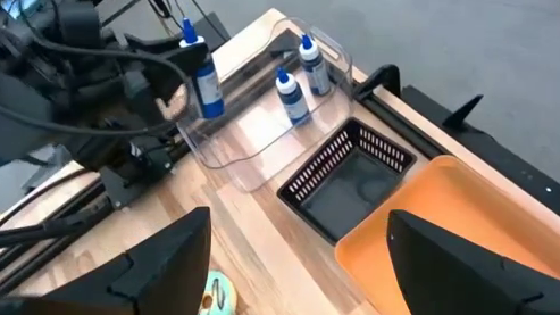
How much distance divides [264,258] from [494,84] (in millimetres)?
1360

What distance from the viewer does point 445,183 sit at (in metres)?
0.48

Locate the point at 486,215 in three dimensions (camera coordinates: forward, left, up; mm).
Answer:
(456, -251, -71)

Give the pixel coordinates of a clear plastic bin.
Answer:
[256,135]

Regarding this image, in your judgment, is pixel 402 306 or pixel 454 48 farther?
pixel 454 48

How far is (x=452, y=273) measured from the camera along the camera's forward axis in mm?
76

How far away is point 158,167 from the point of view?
629 millimetres

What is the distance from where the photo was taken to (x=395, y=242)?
3.98 inches

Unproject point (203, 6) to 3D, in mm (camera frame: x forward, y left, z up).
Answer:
(2362, 491, 971)

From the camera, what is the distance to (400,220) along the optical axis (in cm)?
9.9

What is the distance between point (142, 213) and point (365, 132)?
1.281 feet

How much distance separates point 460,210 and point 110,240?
1.771 ft

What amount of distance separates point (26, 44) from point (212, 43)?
148.5 centimetres

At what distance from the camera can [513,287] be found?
0.06m

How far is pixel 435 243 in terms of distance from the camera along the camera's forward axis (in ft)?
0.27

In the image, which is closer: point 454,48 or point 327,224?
point 327,224

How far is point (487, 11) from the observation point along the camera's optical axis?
1.66 metres

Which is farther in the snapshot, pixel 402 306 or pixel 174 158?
pixel 174 158
